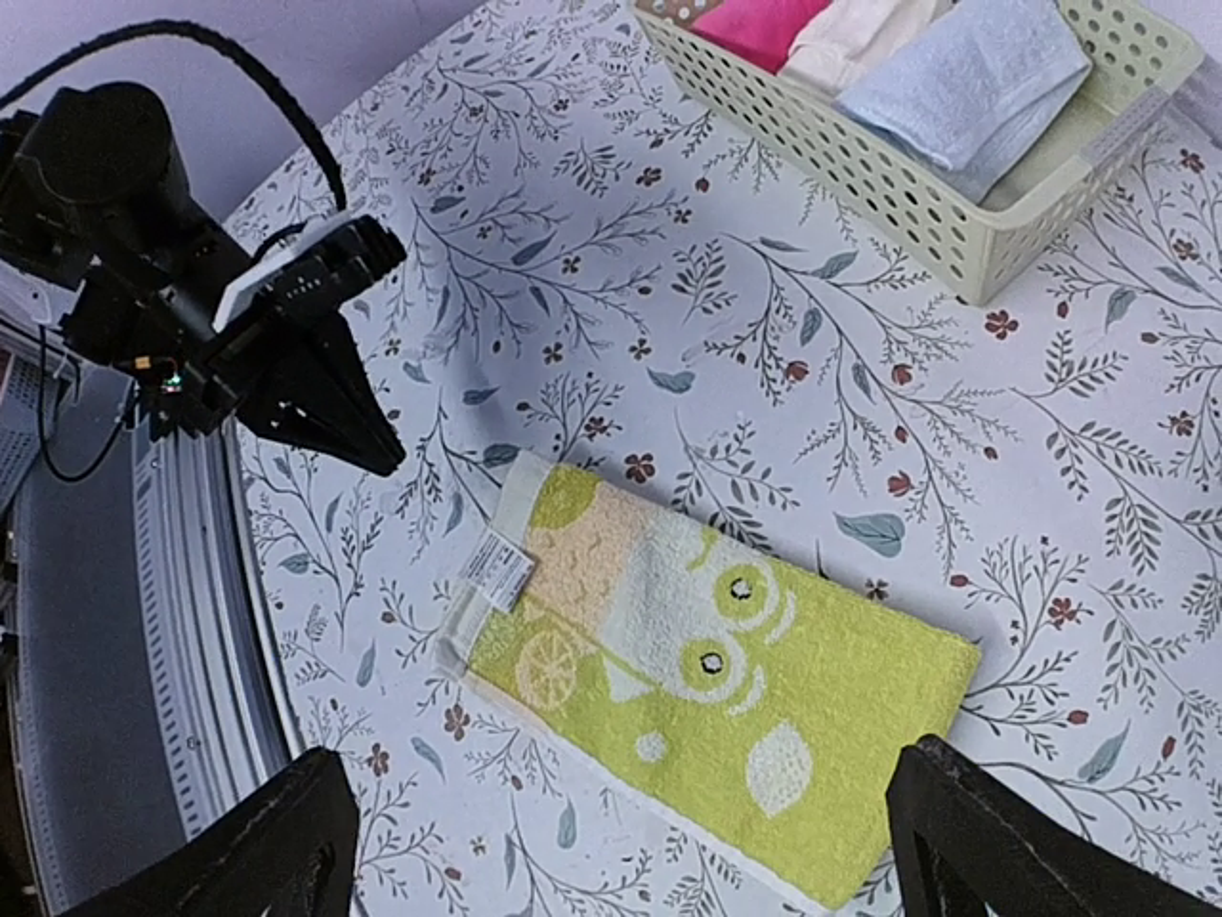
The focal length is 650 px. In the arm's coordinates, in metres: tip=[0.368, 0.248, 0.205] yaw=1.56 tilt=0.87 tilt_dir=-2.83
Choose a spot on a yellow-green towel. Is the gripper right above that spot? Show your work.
Yellow-green towel: pixel (745, 696)
Going straight down, the gripper lands at: (776, 722)
Error right in the picture ≈ -0.013 m
Error up in the picture ≈ 0.012 m
Picture right, in the arm's axes = (cos(yaw), sin(yaw)) = (cos(1.56), sin(1.56)) = (0.011, 1.000)
Picture up, in the arm's axes = (-sin(yaw), cos(yaw)) = (-1.000, 0.011)
Move = error right * picture right + error up * picture up = -0.013 * (0.011, 1.000) + 0.012 * (-1.000, 0.011) = (-0.012, -0.013) m
New position = tip + move = (0.368, 0.248) + (-0.012, -0.013) = (0.356, 0.235) m
Distance to move = sqrt((-0.012)^2 + (-0.013)^2) = 0.018 m
Lined up (within 0.02 m)? 0.018 < 0.02, so yes
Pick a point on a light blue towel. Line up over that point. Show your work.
Light blue towel: pixel (965, 96)
Going straight down, the gripper lands at: (776, 722)
Error right in the picture ≈ 0.146 m
Error up in the picture ≈ 0.281 m
Picture right, in the arm's axes = (cos(yaw), sin(yaw)) = (cos(1.56), sin(1.56)) = (0.011, 1.000)
Picture up, in the arm's axes = (-sin(yaw), cos(yaw)) = (-1.000, 0.011)
Move = error right * picture right + error up * picture up = 0.146 * (0.011, 1.000) + 0.281 * (-1.000, 0.011) = (-0.279, 0.149) m
New position = tip + move = (0.368, 0.248) + (-0.279, 0.149) = (0.089, 0.397) m
Distance to move = sqrt((-0.279)^2 + 0.149^2) = 0.316 m
Lined up to begin with (within 0.02 m)? 0.316 >= 0.02, so no
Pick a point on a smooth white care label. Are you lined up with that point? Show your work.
Smooth white care label: pixel (499, 568)
Going straight down, the gripper lands at: (776, 722)
Error right in the picture ≈ -0.131 m
Error up in the picture ≈ 0.079 m
Picture right, in the arm's axes = (cos(yaw), sin(yaw)) = (cos(1.56), sin(1.56)) = (0.011, 1.000)
Picture up, in the arm's axes = (-sin(yaw), cos(yaw)) = (-1.000, 0.011)
Move = error right * picture right + error up * picture up = -0.131 * (0.011, 1.000) + 0.079 * (-1.000, 0.011) = (-0.080, -0.130) m
New position = tip + move = (0.368, 0.248) + (-0.080, -0.130) = (0.288, 0.118) m
Distance to move = sqrt((-0.080)^2 + (-0.130)^2) = 0.153 m
Lined up (within 0.02 m)? 0.153 >= 0.02, so no
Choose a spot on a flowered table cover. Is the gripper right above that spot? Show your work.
Flowered table cover: pixel (631, 297)
Going straight down, the gripper lands at: (776, 722)
Error right in the picture ≈ -0.063 m
Error up in the picture ≈ 0.233 m
Picture right, in the arm's axes = (cos(yaw), sin(yaw)) = (cos(1.56), sin(1.56)) = (0.011, 1.000)
Picture up, in the arm's axes = (-sin(yaw), cos(yaw)) = (-1.000, 0.011)
Move = error right * picture right + error up * picture up = -0.063 * (0.011, 1.000) + 0.233 * (-1.000, 0.011) = (-0.234, -0.060) m
New position = tip + move = (0.368, 0.248) + (-0.234, -0.060) = (0.134, 0.188) m
Distance to move = sqrt((-0.234)^2 + (-0.060)^2) = 0.242 m
Lined up (within 0.02 m)? 0.242 >= 0.02, so no
